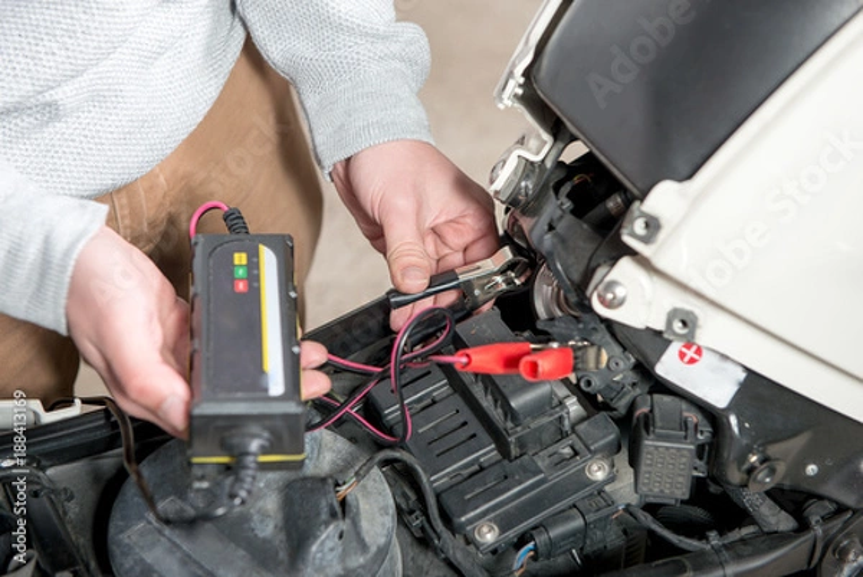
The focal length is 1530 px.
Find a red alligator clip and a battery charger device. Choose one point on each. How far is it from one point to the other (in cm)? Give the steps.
Red alligator clip: at (517, 360), depth ≈ 95.2 cm
Battery charger device: at (245, 353), depth ≈ 89.2 cm
Difference in the image plane ≈ 16.2 cm
Depth difference = 95.2 - 89.2 = 6.0 cm
Distance = √(difference in the image plane² + depth difference²) = √(16.2² + 6.0²) = 17.3 cm
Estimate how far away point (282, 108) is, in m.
1.298
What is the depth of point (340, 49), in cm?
115.1
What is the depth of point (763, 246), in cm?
85.7
